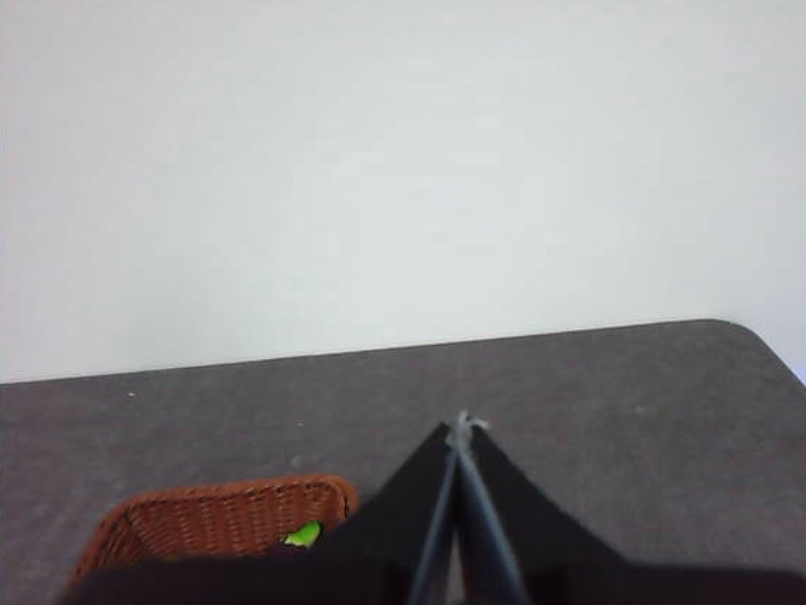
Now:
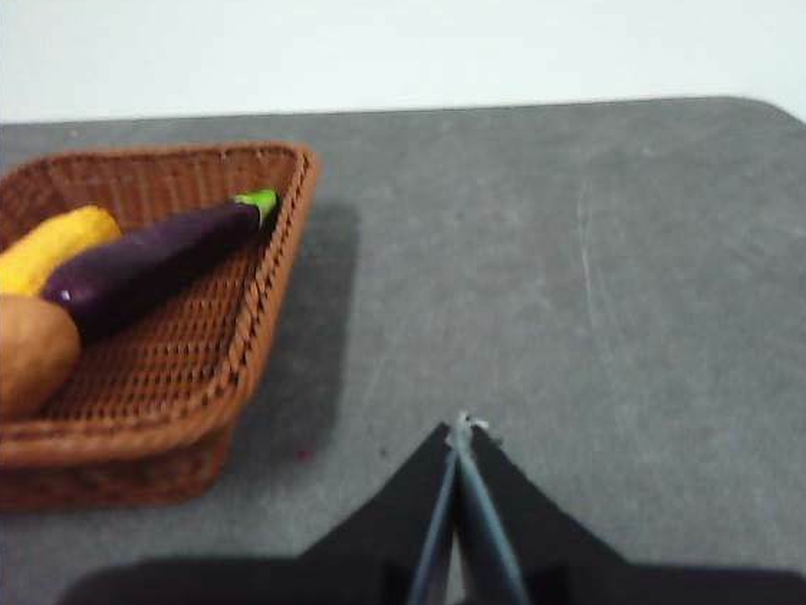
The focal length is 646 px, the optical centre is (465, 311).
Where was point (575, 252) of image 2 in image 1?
hidden
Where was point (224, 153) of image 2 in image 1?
[276, 490]
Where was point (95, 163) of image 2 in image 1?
[168, 504]
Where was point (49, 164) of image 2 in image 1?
[130, 511]
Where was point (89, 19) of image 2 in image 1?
[144, 297]
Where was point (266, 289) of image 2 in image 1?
out of view
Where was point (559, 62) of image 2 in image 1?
[555, 301]
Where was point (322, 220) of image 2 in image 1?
hidden
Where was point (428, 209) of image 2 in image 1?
hidden
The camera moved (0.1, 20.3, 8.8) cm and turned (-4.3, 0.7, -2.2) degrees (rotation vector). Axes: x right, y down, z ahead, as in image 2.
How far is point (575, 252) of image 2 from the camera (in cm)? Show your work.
Match in image 1: hidden, so can't triangulate
Estimated depth ~ 44.9 cm
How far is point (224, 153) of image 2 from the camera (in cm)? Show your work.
Match in image 1: (276, 490)
Lens distortion: small
Without the rotation = (276, 490) rotated by (4.3, -0.7, 2.2) degrees = (265, 432)
Disparity in y = 432 - 153 = 279 px
Pixels from centre = 432 - 311 = 121 px
Depth = (focal length * move down - pixels from centre * move ahead) / disparity = (646 * 20.3 - 121 * 8.8) / 279 = (13113.8 - 1064.8) / 279 = 12049 / 279 = 43.2 cm
